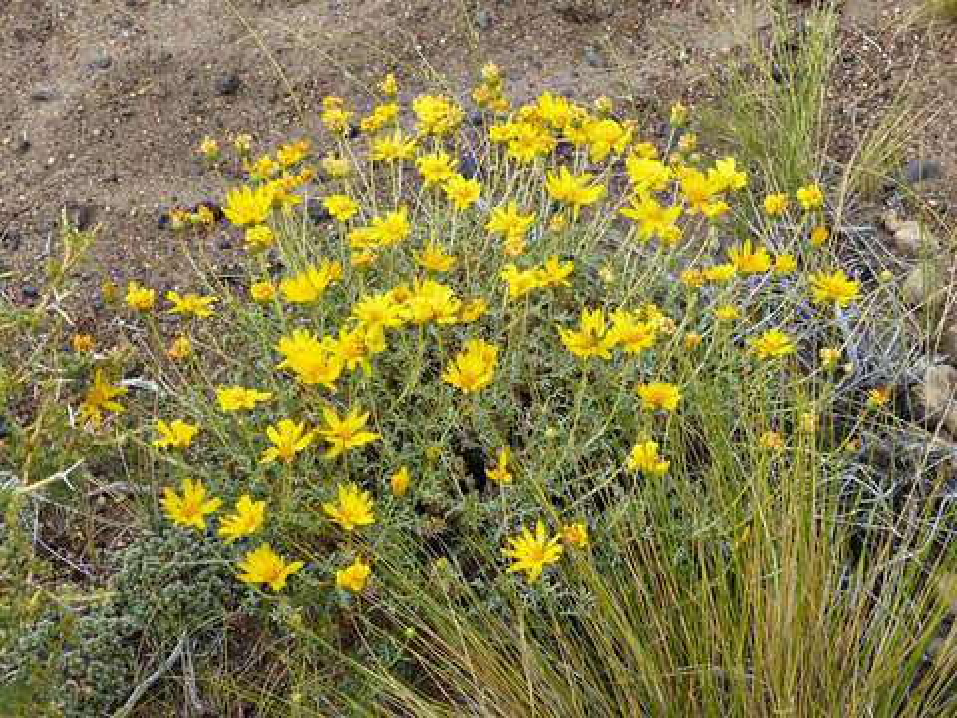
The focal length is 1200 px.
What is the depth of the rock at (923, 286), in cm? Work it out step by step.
Edge pixels: (901, 287), (945, 287)
True span ≈ 11.3 cm
Span in the image = 945 - 901 = 44 px
Distance = focal length * true span / span in the image = 1200 * 11.3 / 44 = 308.2 cm
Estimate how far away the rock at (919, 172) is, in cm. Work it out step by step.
Edge pixels: (900, 175), (943, 165)
True span ≈ 12.5 cm
Span in the image = sqrt((943 - 900)^2 + (175 - 165)^2) = 44 px
Distance = focal length * true span / span in the image = 1200 * 12.5 / 44 = 340.9 cm
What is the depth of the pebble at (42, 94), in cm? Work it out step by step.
Edge pixels: (30, 94), (58, 94)
True span ≈ 9.1 cm
Span in the image = 58 - 30 = 28 px
Distance = focal length * true span / span in the image = 1200 * 9.1 / 28 = 390.0 cm
